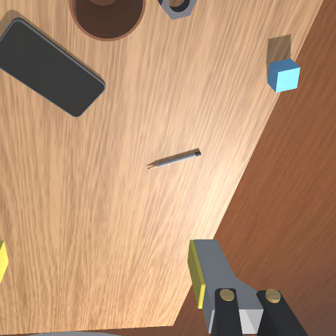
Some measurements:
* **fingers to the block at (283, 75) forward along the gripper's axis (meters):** 0.374
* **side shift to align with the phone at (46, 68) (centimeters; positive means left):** 8.8
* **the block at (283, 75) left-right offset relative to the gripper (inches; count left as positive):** -9.1
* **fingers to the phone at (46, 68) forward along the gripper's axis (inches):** 14.1
